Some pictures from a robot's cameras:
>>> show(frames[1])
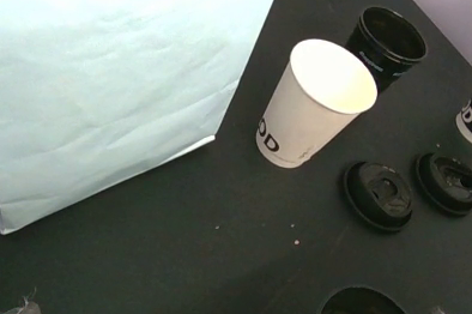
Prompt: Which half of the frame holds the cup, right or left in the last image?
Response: right

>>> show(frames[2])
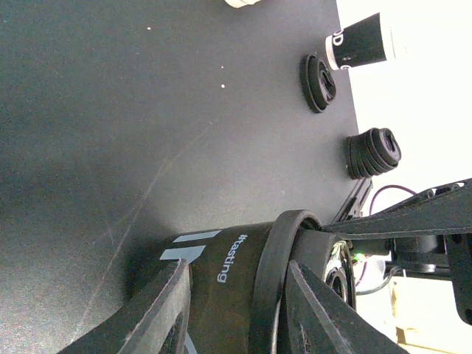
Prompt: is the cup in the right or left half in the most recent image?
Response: right

